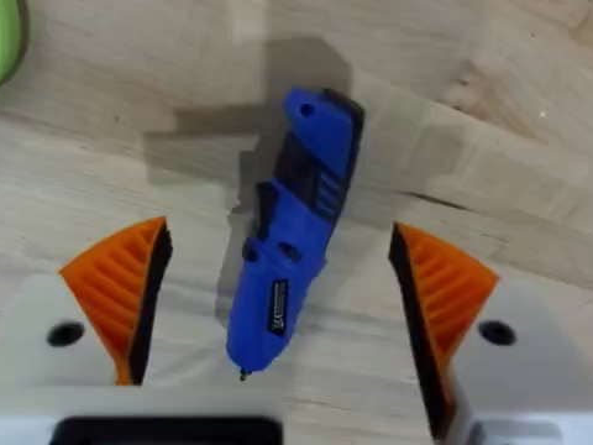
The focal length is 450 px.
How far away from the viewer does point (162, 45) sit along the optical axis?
0.219 meters

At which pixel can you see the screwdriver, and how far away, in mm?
(290, 235), 243 mm

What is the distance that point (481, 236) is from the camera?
1.062ft

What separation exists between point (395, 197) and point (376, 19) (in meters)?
0.110

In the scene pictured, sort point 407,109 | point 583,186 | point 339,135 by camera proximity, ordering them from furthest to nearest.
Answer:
1. point 583,186
2. point 407,109
3. point 339,135

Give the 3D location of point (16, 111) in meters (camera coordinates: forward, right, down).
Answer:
(0.227, -0.145, -0.057)

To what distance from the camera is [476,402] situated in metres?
0.090

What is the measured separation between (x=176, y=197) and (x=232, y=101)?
0.227ft

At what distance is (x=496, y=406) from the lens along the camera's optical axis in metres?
0.089

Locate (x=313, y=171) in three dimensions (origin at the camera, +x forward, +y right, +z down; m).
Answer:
(0.226, 0.008, -0.026)

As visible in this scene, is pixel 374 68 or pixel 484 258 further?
pixel 484 258

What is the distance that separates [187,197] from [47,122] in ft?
0.277

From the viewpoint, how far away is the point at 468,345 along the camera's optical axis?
0.102 metres

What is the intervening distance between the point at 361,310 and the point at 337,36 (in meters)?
0.206

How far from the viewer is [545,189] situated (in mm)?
307

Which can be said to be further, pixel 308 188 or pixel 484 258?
pixel 484 258

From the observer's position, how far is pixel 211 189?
27.1cm

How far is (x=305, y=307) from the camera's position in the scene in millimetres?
341
